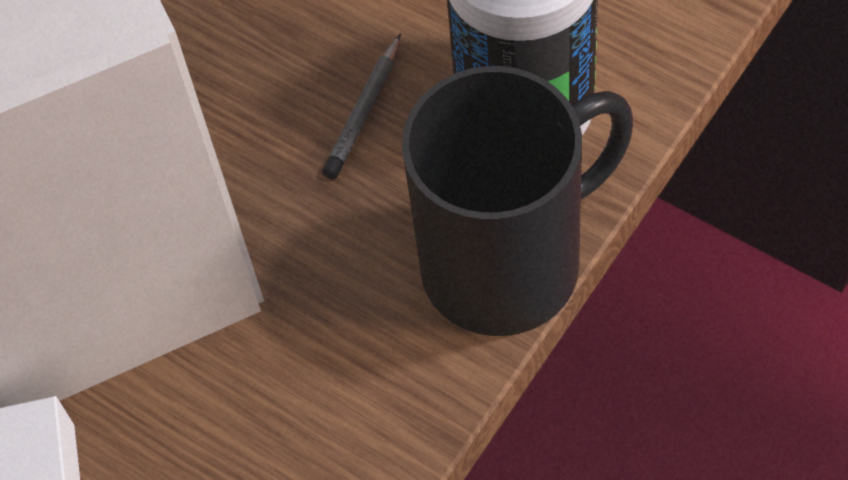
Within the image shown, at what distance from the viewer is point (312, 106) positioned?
87.6 cm

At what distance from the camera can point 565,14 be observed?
0.755 m

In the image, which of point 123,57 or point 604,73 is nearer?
point 123,57

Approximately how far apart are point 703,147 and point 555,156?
92.1cm

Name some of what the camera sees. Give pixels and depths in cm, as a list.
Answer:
- pen (360, 112): 86.3 cm

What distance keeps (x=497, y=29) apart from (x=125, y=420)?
24.9 cm

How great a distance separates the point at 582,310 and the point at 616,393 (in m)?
0.097

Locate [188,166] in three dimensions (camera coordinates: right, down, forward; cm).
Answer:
(-9.5, -3.0, 69.8)

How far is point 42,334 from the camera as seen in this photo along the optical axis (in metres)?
0.752

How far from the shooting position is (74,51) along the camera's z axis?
631mm

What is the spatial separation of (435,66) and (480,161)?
0.093 metres

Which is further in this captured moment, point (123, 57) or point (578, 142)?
point (578, 142)

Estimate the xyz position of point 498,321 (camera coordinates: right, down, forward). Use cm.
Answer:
(3.4, 3.8, 79.3)

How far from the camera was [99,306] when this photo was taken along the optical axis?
2.476 feet

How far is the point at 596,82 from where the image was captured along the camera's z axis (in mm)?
872

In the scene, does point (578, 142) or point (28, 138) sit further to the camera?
point (578, 142)

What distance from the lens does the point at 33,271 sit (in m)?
0.710

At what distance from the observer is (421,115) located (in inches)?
29.26
